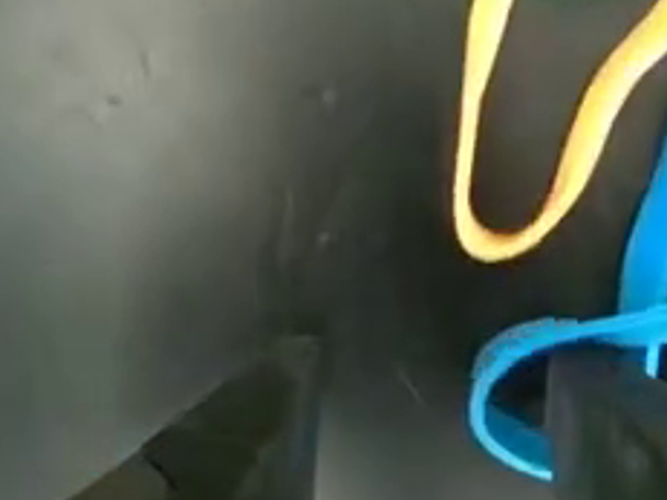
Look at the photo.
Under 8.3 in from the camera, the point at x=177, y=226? Yes.
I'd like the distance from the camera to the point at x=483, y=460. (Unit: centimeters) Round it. 12 cm.
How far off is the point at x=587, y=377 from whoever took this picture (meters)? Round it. 0.09 m.
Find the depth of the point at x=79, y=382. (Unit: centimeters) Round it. 12 cm.
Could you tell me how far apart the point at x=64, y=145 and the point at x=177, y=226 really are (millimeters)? 16 mm.
